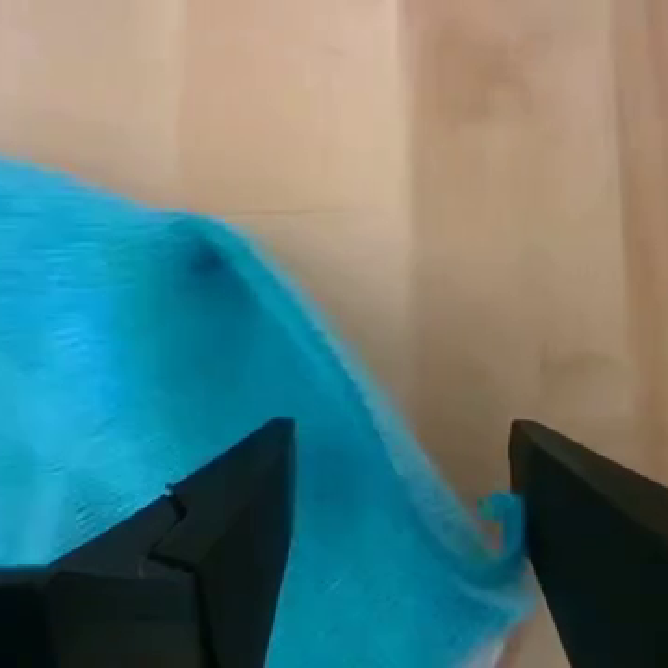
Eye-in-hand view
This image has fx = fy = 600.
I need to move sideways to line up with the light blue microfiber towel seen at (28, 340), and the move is 7.5 centimeters to the left.
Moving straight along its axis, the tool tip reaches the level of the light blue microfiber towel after 1.6 centimeters.
